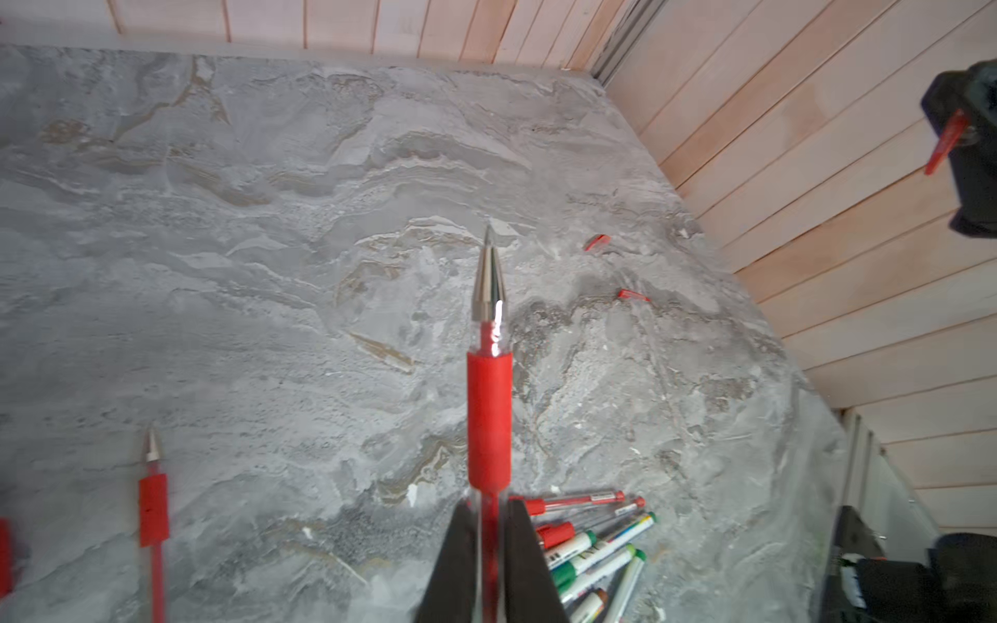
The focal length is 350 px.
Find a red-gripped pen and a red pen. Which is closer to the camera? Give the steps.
Red-gripped pen: at (496, 379), depth: about 8.0 cm
Red pen: at (153, 513), depth: about 16.7 cm
Comparison: 8.0 < 16.7
Closer to the camera: red-gripped pen
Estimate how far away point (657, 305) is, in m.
0.437
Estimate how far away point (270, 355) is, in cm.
22.3
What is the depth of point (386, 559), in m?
0.208
